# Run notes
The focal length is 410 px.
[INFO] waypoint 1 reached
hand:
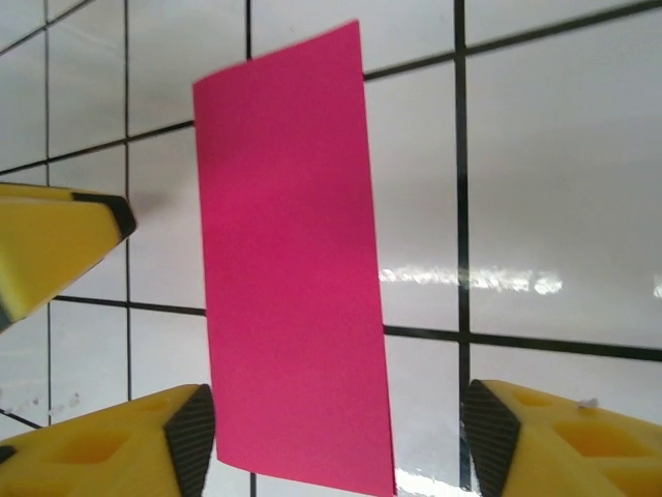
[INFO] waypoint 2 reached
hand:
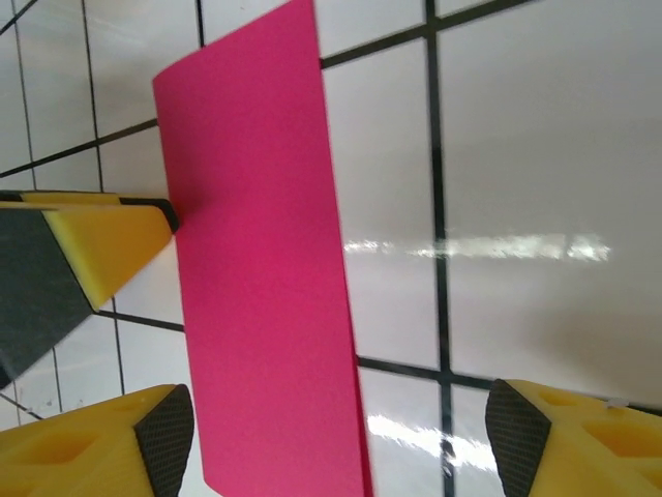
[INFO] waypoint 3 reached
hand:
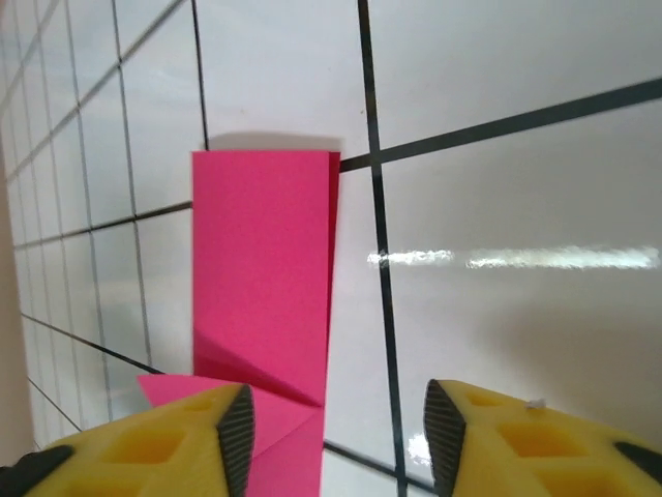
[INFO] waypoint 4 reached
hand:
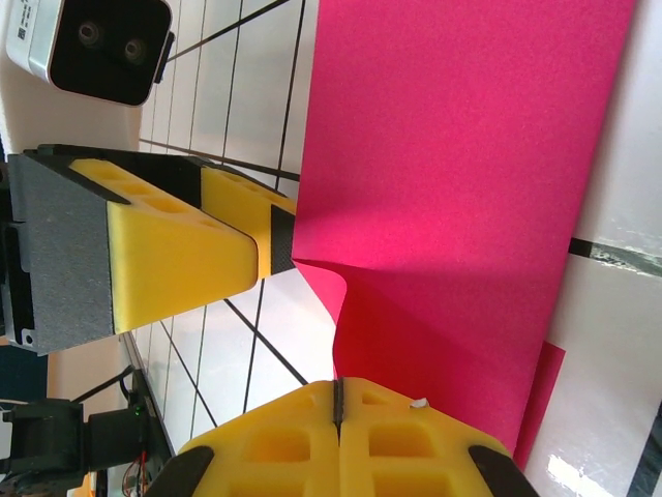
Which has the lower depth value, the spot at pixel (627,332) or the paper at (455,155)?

the spot at pixel (627,332)

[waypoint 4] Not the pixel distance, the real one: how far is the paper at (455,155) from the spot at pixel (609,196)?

1.7in

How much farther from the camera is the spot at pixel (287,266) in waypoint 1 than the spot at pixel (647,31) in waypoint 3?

4.2in

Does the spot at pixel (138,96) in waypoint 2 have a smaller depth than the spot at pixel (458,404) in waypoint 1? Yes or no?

no

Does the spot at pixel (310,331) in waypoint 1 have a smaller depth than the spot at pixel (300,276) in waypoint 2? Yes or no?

no

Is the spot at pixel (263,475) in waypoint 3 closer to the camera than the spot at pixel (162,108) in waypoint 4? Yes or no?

yes

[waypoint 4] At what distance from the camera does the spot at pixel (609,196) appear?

3.8in

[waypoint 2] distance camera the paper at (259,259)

6.4in

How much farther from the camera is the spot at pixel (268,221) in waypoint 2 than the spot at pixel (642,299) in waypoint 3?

3.0in

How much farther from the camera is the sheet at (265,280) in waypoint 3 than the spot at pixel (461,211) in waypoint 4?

1.7in

